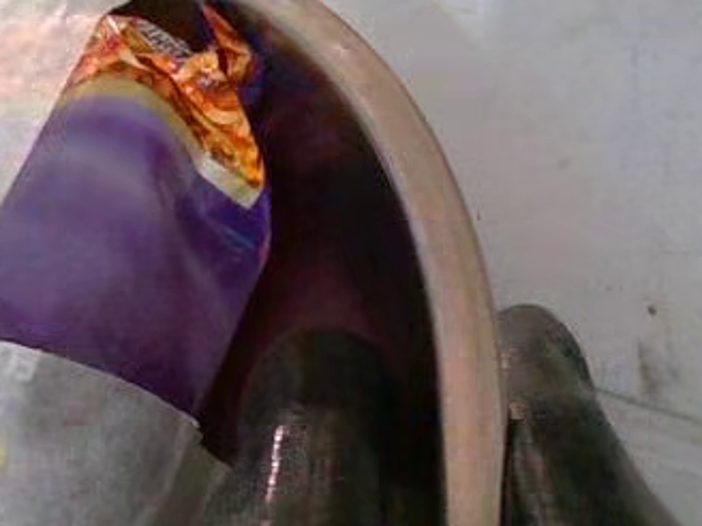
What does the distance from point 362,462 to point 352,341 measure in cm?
2.0

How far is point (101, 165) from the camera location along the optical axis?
102 mm

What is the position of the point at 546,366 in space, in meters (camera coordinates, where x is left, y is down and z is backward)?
(-0.018, 0.010, -0.081)

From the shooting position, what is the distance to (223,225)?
0.354 feet

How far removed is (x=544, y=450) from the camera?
0.068m

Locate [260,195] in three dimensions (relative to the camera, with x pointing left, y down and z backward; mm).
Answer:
(12, -9, -111)

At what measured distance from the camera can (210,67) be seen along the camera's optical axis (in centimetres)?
11.4

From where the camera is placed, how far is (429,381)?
0.268 ft

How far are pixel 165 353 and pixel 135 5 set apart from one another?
0.052m

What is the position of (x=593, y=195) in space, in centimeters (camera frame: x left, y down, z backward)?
(-3.2, -0.9, -11.6)

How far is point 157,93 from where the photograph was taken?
4.29 inches

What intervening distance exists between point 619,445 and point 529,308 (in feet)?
0.106

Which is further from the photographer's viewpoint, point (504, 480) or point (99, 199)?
point (99, 199)

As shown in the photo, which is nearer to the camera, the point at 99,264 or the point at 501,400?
the point at 501,400

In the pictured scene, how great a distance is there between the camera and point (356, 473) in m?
0.065

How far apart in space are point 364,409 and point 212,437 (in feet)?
0.116

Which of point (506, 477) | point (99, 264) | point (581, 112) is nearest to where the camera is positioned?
point (506, 477)

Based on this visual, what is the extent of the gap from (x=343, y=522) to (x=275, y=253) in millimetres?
59

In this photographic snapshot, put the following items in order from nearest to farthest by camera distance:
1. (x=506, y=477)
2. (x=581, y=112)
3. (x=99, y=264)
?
(x=506, y=477) < (x=99, y=264) < (x=581, y=112)

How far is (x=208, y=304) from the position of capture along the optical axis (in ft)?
0.341

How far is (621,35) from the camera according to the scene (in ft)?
0.410

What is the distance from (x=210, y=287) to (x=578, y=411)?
49mm
